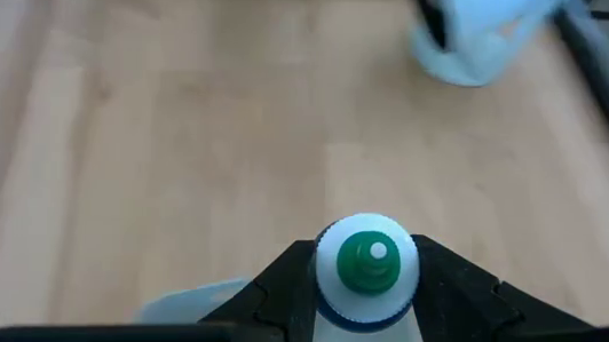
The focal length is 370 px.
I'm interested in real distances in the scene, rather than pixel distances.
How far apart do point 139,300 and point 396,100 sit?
0.278 metres

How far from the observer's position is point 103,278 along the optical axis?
0.840 feet

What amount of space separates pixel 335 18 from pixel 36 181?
31.4cm

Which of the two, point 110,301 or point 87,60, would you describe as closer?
point 110,301

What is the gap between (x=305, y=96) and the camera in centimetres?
35.1

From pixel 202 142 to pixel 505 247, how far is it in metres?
0.269

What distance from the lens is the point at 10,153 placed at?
0.961ft

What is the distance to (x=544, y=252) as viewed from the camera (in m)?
0.299

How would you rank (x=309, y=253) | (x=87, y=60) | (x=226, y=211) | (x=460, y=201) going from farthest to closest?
(x=87, y=60) → (x=460, y=201) → (x=226, y=211) → (x=309, y=253)

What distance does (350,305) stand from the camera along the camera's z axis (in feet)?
0.283

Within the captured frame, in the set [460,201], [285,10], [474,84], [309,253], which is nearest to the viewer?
[309,253]

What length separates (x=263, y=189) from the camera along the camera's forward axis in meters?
0.301

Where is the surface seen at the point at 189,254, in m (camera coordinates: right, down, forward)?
(-0.082, 0.060, 0.269)

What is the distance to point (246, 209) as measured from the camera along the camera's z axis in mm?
291

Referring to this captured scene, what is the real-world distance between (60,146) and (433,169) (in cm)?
30.8

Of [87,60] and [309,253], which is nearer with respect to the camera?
[309,253]

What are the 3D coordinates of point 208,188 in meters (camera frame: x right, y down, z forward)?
(-0.075, 0.014, 0.296)

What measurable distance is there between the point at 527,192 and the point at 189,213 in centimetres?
29.4

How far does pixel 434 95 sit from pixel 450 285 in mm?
329

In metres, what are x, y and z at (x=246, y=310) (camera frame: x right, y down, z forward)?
(-0.010, 0.024, 0.063)

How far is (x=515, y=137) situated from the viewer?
35.5cm

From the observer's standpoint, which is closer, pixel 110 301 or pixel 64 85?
pixel 110 301

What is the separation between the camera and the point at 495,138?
1.154ft
